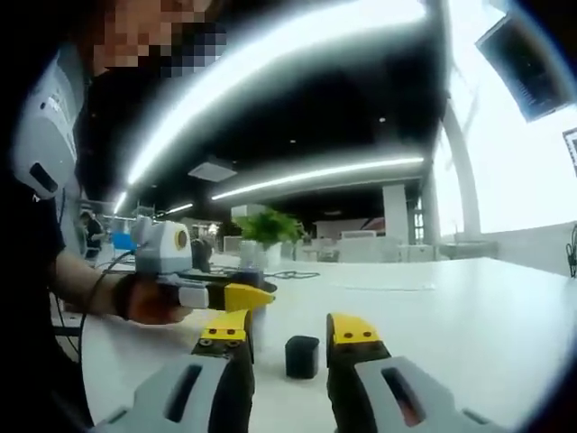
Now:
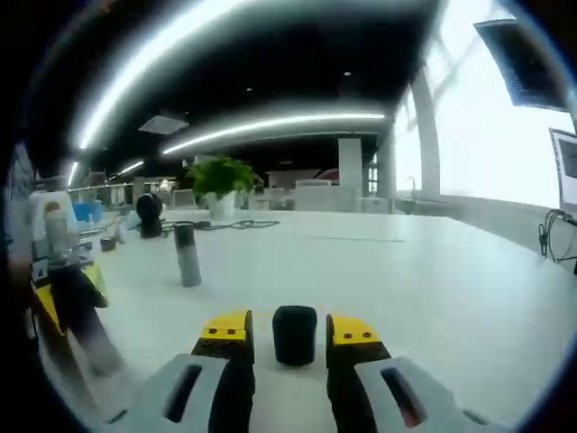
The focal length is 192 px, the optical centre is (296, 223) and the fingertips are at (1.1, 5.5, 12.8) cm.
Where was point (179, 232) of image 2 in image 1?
[226, 275]
